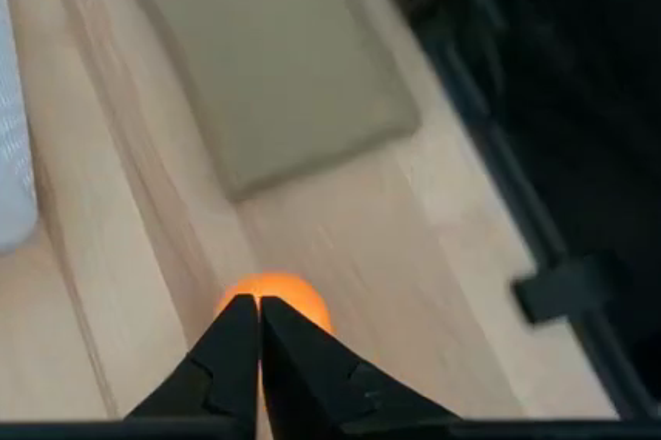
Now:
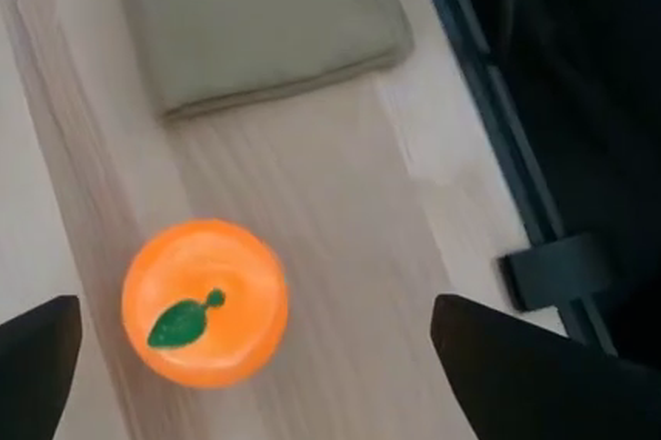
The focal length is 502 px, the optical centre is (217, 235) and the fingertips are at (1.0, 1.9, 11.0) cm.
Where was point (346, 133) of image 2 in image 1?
[372, 193]
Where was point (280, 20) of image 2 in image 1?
[313, 112]
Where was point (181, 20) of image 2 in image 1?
[240, 123]
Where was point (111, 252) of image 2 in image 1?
[200, 302]
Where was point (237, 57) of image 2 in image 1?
[283, 145]
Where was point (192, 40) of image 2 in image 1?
[249, 137]
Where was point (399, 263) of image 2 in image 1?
[425, 294]
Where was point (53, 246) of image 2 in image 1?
[159, 301]
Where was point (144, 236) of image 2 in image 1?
[222, 288]
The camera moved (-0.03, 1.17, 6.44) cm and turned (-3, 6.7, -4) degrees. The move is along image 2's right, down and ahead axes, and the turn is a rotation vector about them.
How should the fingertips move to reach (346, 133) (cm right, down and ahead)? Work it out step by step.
Same point in image 1: (372, 193)
Lens distortion: small
Corrected for the turn = (372, 193) rotated by (3, -6.7, 4) degrees = (314, 177)
Disparity in y = 177 − 133 = 44 px
Pixels from centre = 177 − 235 = -58 px
Depth = (focal length × move down − pixels from centre × move ahead) / disparity = (502 × 1.17 − (-58) × 6.44) / 44 = (587.34 − (-373.52)) / 44 = 960.86 / 44 = 21.8 cm
Right of the camera = (x − centre x) × depth / focal length = (346 − 217) × 21.8 / 502 = 5.6 cm
Down from the camera = (y − centre y) × depth / focal length = (133 − 235) × 21.8 / 502 = -4.4 cm
From the fingertips = (right, down, depth) − fingertips = (5.6, -4.4, 21.8) − (1.0, 1.9, 11.0) = (4.6, -6.3, 10.8) cm
Would the fingertips close on that exact spot? no
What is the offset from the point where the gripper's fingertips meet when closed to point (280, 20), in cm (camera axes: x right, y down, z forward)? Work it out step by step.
Same point in image 1: (313, 112)
Lens distortion: small
Corrected for the turn = (313, 112) rotated by (3, -6.7, 4) degrees = (263, 91)
Disparity in y = 91 − 20 = 71 px
Pixels from centre = 91 − 235 = -144 px
Depth = (focal length × move down − pixels from centre × move ahead) / disparity = (502 × 1.17 − (-144) × 6.44) / 71 = (587.34 − (-927.36)) / 71 = 1514.7 / 71 = 21.3 cm
Right of the camera = (x − centre x) × depth / focal length = (280 − 217) × 21.3 / 502 = 2.7 cm
Down from the camera = (y − centre y) × depth / focal length = (20 − 235) × 21.3 / 502 = -9.1 cm
From the fingertips = (right, down, depth) − fingertips = (2.7, -9.1, 21.3) − (1.0, 1.9, 11.0) = (1.7, -11.0, 10.3) cm
Would the fingertips close on that exact spot? no
